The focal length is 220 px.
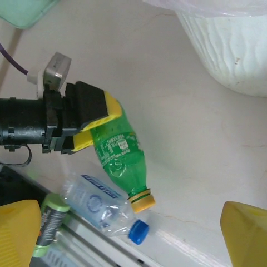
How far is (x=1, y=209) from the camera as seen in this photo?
80mm

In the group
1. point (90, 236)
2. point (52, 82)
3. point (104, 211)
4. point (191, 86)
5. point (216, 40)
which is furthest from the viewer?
point (90, 236)

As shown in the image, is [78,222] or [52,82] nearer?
[52,82]

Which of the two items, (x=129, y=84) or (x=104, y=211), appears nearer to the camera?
(x=104, y=211)

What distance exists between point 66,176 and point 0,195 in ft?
0.42

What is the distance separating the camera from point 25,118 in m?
0.24

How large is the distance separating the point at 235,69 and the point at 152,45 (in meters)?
0.21

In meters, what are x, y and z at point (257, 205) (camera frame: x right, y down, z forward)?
(0.167, 0.097, 0.296)

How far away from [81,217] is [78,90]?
266mm

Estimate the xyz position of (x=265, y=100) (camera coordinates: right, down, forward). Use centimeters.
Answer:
(18.9, -4.8, 31.4)

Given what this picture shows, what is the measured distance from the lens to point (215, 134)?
335 mm

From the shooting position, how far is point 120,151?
0.929ft

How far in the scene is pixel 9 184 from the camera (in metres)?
0.45

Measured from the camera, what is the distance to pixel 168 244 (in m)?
0.34

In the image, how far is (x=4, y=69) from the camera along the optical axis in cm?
62.1

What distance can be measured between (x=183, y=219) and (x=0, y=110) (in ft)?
0.95

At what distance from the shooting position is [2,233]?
67mm
